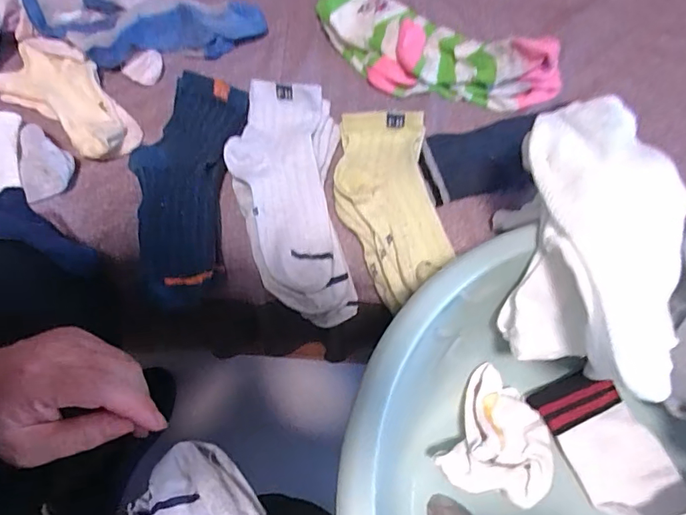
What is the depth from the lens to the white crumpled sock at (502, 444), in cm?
40.1
